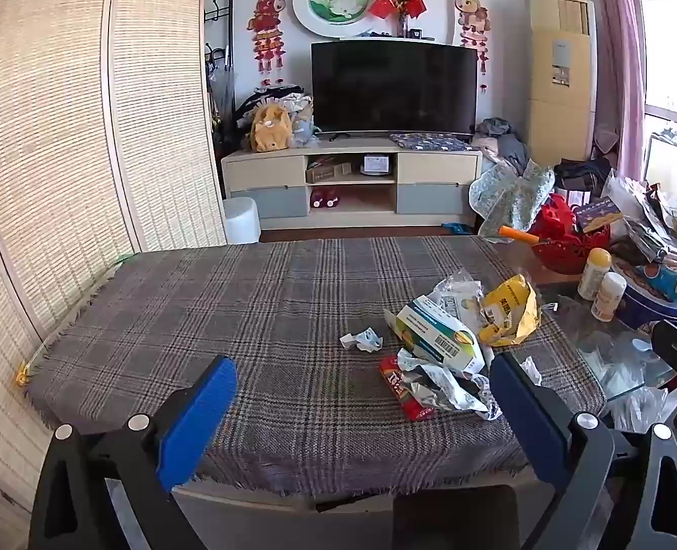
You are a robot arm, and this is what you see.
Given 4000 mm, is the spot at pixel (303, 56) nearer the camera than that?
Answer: yes
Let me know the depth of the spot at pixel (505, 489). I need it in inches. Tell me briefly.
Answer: The depth of the spot at pixel (505, 489) is 13.2 in.
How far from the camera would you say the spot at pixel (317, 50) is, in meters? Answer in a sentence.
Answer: Seen from the camera, the spot at pixel (317, 50) lies at a depth of 1.557 m.
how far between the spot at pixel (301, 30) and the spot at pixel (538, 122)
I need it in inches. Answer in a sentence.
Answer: Measured point to point, the spot at pixel (301, 30) and the spot at pixel (538, 122) are 65.0 in apart.
